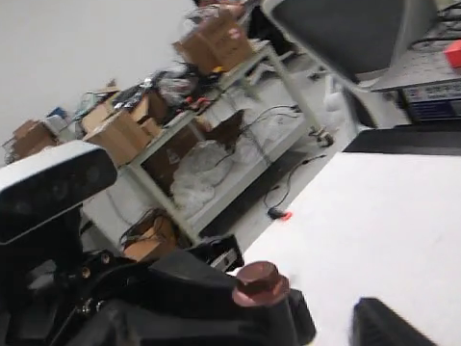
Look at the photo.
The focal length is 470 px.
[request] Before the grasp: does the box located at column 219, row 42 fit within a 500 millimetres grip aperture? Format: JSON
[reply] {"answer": true}
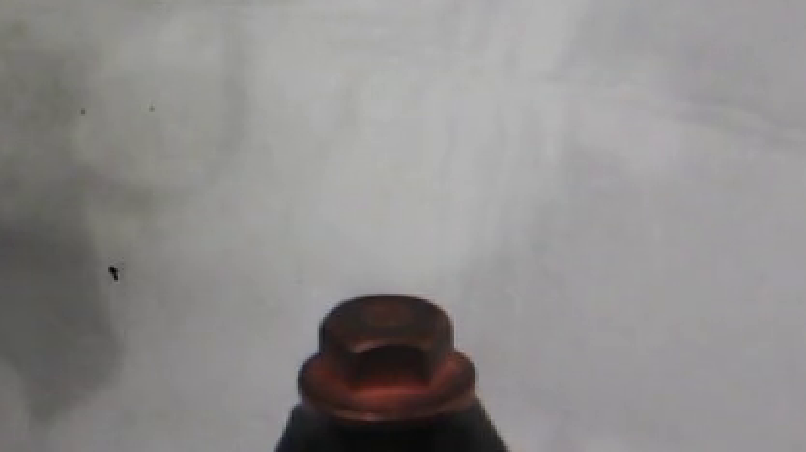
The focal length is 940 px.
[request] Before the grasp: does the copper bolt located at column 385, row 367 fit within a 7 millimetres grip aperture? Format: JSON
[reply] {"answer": false}
